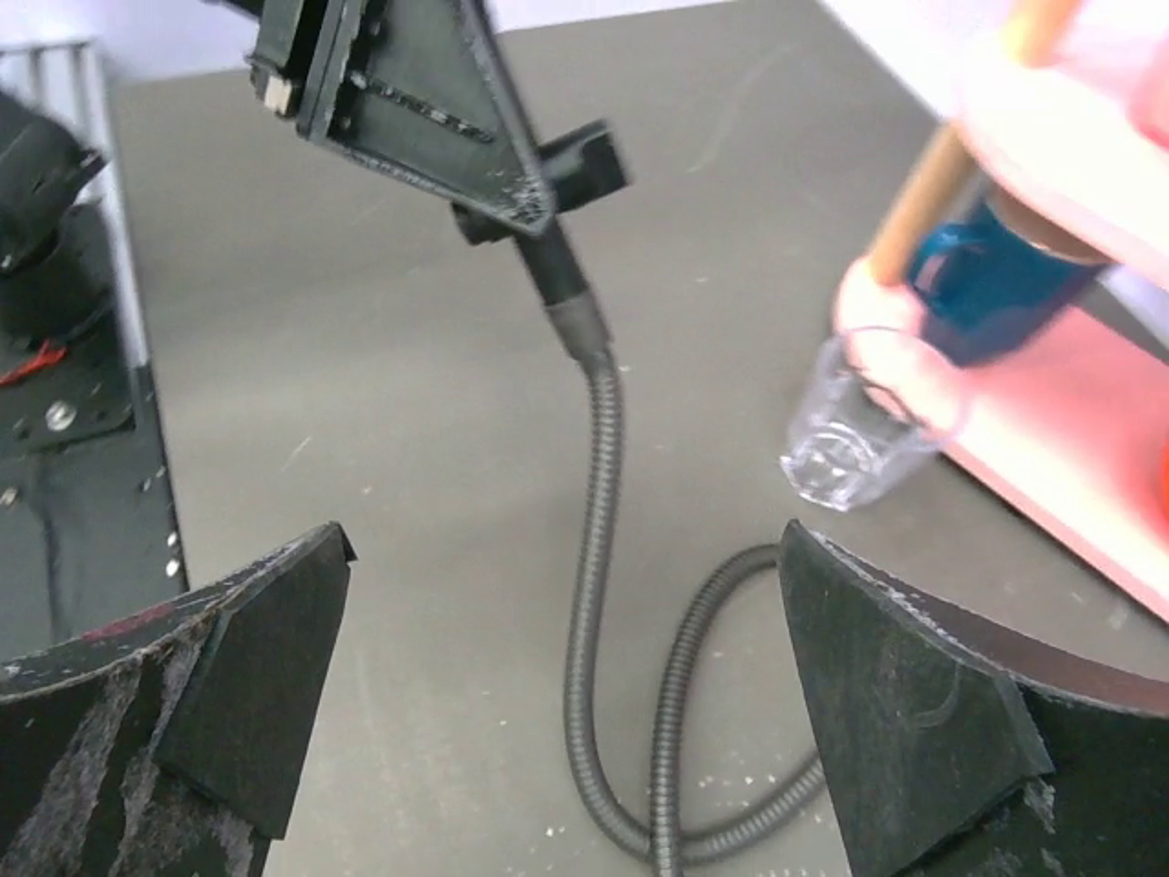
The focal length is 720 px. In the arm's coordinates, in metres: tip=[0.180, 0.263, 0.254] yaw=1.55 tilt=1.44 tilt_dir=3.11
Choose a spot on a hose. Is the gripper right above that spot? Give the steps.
Hose: pixel (671, 848)
Going straight down, the gripper lands at: (512, 750)
Error right in the picture ≈ 0.076 m
Error up in the picture ≈ -0.043 m
Picture right, in the arm's axes = (cos(yaw), sin(yaw)) = (cos(1.55), sin(1.55)) = (0.021, 1.000)
Picture up, in the arm's axes = (-sin(yaw), cos(yaw)) = (-1.000, 0.021)
Move = error right × picture right + error up × picture up = 0.076 × (0.021, 1.000) + (-0.043) × (-1.000, 0.021) = (0.045, 0.075) m
New position = tip + move = (0.180, 0.263) + (0.045, 0.075) = (0.225, 0.338) m
Length of the move = √(0.045² + 0.075²) = 0.087 m
Lined up (within 0.02 m)? 0.087 ≥ 0.02, so no
